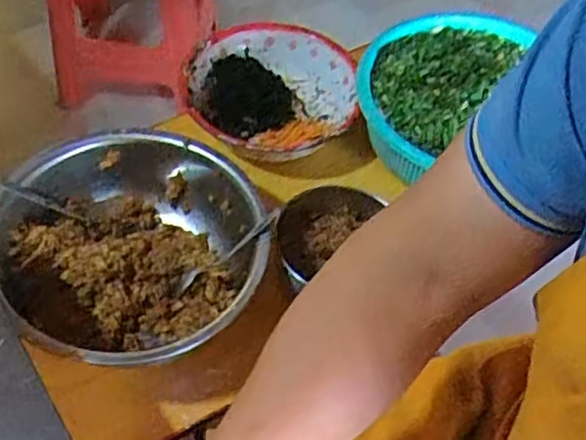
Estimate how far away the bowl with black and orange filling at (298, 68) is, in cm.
86.7
